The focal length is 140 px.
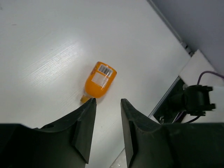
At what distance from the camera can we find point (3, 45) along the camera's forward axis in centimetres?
33.4

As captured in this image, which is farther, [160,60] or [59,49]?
[160,60]

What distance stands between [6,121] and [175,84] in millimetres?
533

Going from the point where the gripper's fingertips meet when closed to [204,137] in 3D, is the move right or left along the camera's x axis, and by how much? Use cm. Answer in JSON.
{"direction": "right", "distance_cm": 2.8}

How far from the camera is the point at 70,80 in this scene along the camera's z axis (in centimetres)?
38.0

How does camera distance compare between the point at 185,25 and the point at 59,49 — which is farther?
the point at 185,25

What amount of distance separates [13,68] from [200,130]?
0.405 metres

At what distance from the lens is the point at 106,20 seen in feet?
1.514

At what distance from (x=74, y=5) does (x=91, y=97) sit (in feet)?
0.961

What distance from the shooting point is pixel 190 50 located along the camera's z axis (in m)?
0.618

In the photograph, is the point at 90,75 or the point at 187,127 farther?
the point at 90,75

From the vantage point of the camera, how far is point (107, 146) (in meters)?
0.384

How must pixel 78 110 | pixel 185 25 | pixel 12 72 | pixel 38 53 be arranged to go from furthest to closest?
pixel 185 25 > pixel 38 53 > pixel 12 72 > pixel 78 110

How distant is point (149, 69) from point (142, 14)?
220 mm

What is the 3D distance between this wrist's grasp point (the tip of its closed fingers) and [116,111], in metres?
0.272

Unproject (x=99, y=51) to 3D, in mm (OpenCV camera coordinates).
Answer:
(-43, -110, 430)

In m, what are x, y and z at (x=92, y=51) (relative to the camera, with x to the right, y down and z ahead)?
(-0.064, -0.106, 0.421)

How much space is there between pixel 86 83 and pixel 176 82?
357 mm

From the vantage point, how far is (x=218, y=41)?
53.6 centimetres

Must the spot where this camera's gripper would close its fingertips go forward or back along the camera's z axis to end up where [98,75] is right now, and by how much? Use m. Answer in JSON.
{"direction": "forward", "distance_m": 0.200}

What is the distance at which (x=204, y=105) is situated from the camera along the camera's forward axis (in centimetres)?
35.9

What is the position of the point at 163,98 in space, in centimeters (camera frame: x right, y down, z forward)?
(18.3, 4.4, 49.0)

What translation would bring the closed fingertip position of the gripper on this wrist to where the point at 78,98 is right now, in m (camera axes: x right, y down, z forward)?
(-0.090, 0.018, 0.229)

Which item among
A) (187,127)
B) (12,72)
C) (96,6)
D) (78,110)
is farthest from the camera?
(96,6)

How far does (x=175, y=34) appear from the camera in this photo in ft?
1.946

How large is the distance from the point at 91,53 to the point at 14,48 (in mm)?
200

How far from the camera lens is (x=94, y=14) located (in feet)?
1.467
